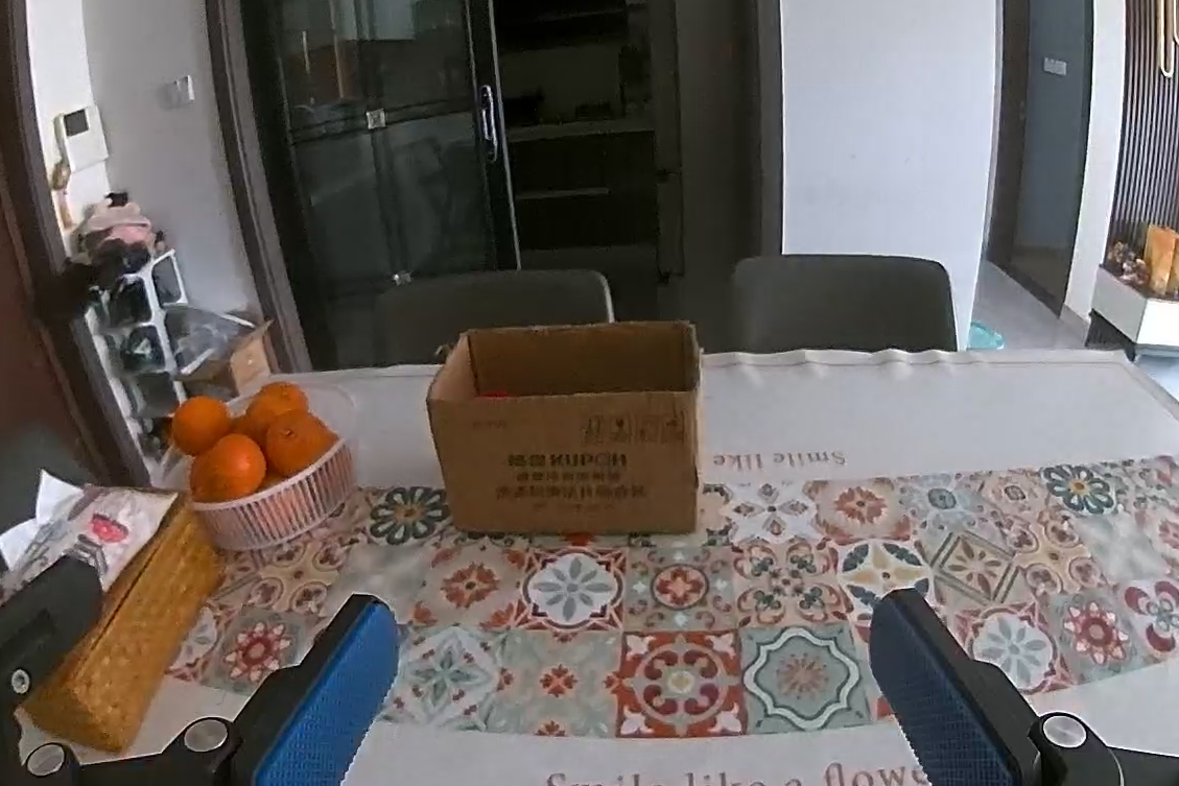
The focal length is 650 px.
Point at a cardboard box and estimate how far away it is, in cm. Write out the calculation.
Pixel: (560, 429)
Endpoints: (431, 427), (698, 427)
Size in pixels = 698 - 431 = 267 px
Physical size ≈ 22.8 cm
Depth = focal length · physical size / size in pixels = 650 · 22.8 / 267 = 55.5 cm
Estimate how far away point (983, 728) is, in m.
0.07
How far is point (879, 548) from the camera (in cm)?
56.0
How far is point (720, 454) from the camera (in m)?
0.70
